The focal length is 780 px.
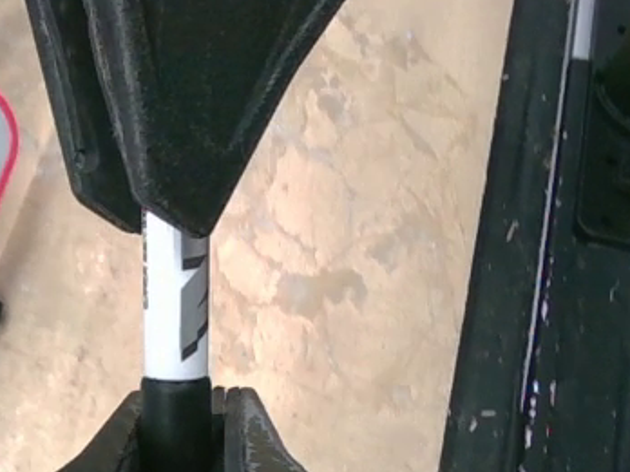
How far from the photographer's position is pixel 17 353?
383 mm

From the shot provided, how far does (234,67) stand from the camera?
10.8 cm

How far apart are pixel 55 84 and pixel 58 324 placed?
0.304 m

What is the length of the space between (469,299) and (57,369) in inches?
8.48

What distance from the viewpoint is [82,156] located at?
0.113 metres

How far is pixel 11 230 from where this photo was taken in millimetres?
419

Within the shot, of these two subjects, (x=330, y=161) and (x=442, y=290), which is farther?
(x=330, y=161)

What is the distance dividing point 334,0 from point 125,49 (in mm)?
33

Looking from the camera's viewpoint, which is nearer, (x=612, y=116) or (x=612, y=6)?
(x=612, y=116)

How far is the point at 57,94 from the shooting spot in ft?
0.368

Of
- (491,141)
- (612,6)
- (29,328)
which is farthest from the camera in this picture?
(612,6)

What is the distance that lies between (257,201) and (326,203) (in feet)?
0.126

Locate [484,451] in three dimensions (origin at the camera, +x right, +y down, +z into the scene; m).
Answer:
(0.079, 0.102, 0.373)

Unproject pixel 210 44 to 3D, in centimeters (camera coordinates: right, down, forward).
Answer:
(-1.4, -2.6, 10.6)

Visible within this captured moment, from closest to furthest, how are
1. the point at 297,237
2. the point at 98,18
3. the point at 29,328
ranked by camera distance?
the point at 98,18 < the point at 29,328 < the point at 297,237

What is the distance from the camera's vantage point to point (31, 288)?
40.2 centimetres

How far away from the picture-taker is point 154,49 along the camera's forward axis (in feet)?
0.330

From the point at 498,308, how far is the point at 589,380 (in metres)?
0.056

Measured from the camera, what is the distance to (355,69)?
488 millimetres

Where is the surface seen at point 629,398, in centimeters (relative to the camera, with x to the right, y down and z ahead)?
(14.9, 7.9, 38.4)

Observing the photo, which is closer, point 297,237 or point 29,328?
point 29,328

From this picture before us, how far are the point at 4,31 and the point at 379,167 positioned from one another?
0.258 meters

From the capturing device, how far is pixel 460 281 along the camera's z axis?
1.374 feet
